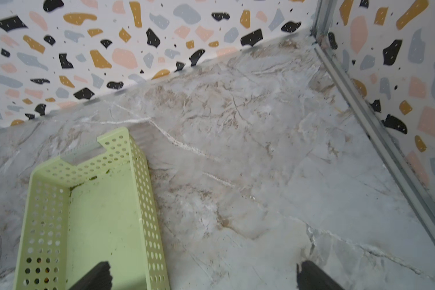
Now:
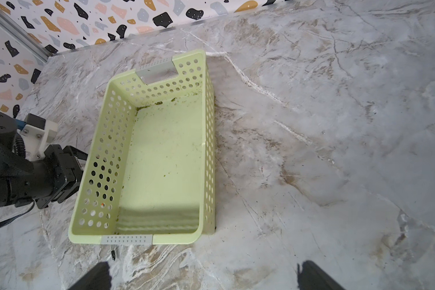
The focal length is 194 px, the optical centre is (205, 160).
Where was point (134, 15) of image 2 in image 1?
[52, 94]
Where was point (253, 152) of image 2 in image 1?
[191, 205]
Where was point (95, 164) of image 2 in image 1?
[27, 270]
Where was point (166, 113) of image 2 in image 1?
[102, 186]
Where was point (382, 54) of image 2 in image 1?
[267, 104]
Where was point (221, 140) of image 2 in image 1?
[161, 201]
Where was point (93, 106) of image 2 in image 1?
[17, 197]
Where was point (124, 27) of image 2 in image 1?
[43, 105]
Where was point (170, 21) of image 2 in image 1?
[92, 94]
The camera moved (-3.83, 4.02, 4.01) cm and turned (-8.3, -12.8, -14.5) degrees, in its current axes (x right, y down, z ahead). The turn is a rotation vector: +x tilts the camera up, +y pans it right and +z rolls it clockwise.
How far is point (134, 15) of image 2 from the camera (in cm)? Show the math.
In image 1: (52, 94)
Lens distortion: small, but non-square pixels can throw off triangulation
Estimated depth ≈ 55.7 cm
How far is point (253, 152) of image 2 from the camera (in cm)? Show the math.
In image 1: (191, 205)
Lens distortion: small
Corrected for the turn = (191, 205) rotated by (8.3, 12.8, 14.5) degrees = (227, 177)
Shift in x = 227 - 253 = -26 px
Pixels from centre = 227 - 205 = 22 px
Depth = (focal length * move right - pixels from centre * move ahead) / shift = (194 * (-3.83) - 22 * 4.01) / (-26) = (-743.02 - 88.22) / (-26) = -831.24 / (-26) = 32.0 cm
